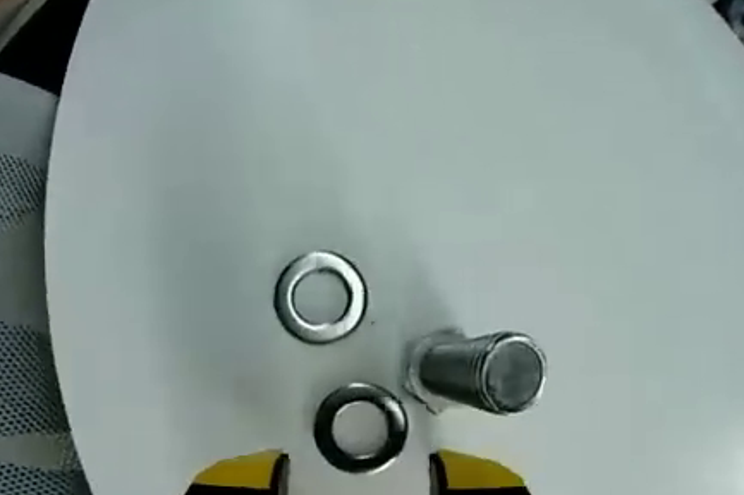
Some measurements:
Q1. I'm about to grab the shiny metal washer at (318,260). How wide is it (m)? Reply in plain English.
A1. To grasp the shiny metal washer at (318,260), the gripper must open about 0.036 m.

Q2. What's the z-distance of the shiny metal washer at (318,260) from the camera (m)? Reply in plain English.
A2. In camera coordinates, the shiny metal washer at (318,260) has a depth of 0.147 m.

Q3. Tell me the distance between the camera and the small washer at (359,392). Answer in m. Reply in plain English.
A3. From where the picture was taken, the small washer at (359,392) is about 0.137 m away.

